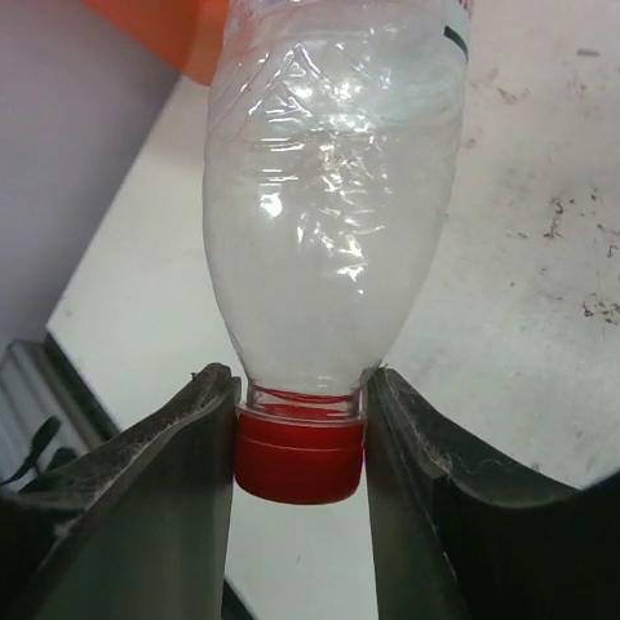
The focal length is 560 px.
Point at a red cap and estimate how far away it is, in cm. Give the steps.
Location: (299, 459)
Endpoints: (294, 504), (302, 424)
Size in the image = sqrt((302 - 294)^2 + (504 - 424)^2) = 80 px
Physical size ≈ 1.7 cm
Distance = focal length * physical size / size in the image = 560 * 1.7 / 80 = 11.9 cm
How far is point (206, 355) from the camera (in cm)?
39.9
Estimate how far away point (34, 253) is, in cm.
57.2
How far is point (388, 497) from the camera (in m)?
0.102
